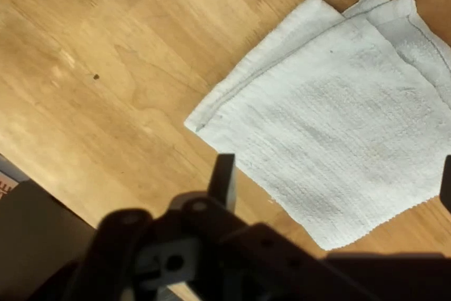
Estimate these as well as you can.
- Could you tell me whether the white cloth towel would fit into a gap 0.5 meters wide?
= yes
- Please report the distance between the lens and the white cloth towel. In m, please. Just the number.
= 0.349
